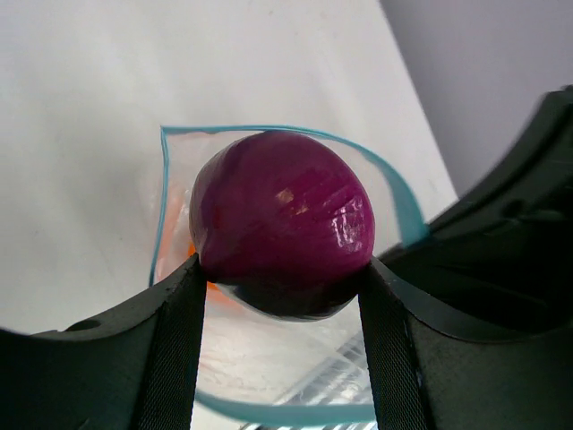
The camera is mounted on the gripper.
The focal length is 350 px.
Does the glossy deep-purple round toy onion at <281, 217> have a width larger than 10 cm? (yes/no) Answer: No
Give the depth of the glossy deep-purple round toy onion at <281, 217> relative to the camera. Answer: It's roughly 0.110 m from the lens.
